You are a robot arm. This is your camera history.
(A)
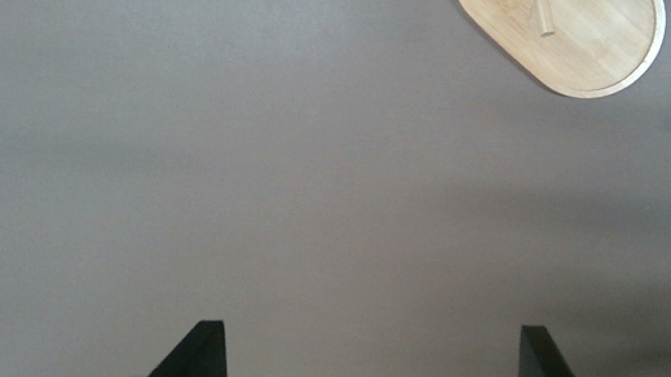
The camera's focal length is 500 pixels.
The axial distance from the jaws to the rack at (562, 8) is 32.4 cm.
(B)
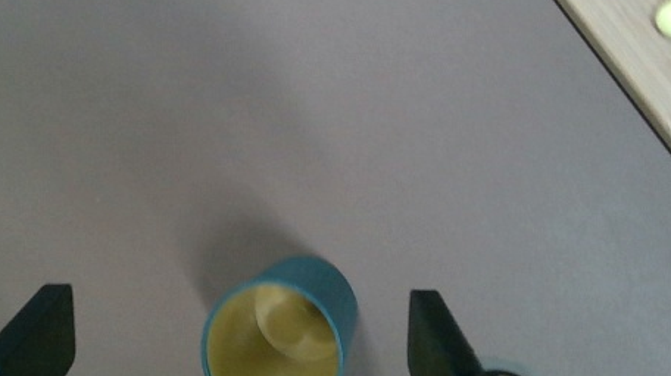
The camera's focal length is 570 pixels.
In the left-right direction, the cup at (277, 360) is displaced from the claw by 0.9 cm to the right.
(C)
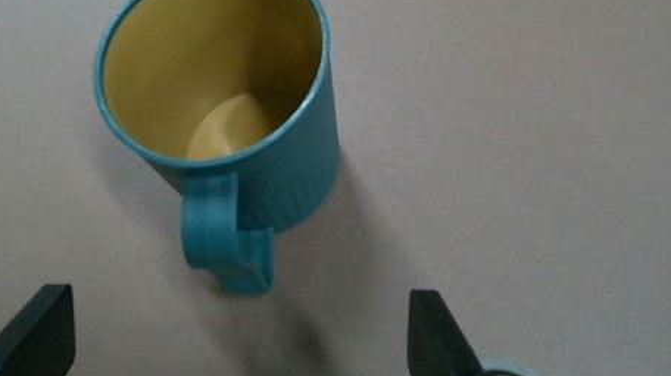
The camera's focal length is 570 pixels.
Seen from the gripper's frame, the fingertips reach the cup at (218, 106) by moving 1.9 cm to the left, 5.1 cm up and 11.8 cm forward.
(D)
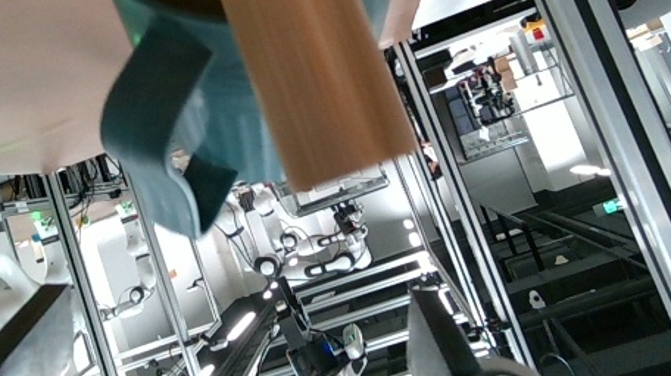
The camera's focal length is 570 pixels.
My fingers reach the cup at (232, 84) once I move 0.1 cm to the left, 6.9 cm up and 1.6 cm back.
